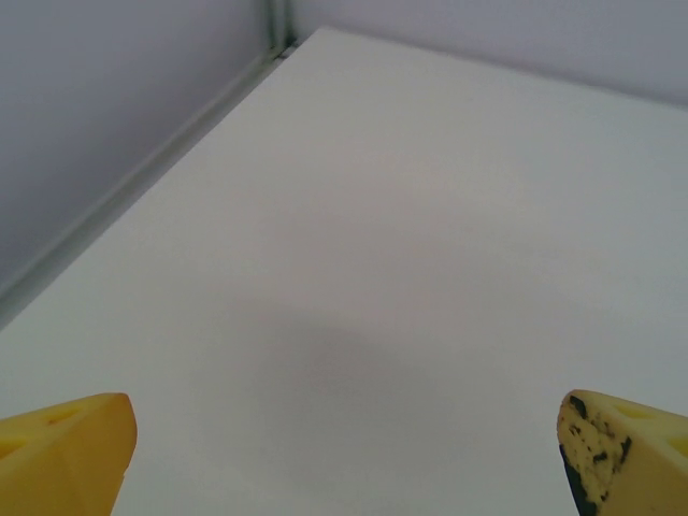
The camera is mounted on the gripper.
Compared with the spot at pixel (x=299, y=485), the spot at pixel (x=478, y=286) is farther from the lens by 7 cm.
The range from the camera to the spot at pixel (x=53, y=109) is 30 cm.
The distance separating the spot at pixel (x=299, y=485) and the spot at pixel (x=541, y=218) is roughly 24 cm.
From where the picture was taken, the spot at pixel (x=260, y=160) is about 34 cm away.
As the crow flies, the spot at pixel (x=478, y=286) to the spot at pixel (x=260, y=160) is 19 cm.
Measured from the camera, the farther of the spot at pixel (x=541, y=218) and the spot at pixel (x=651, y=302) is the spot at pixel (x=541, y=218).
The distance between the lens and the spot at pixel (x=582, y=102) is 39 cm.
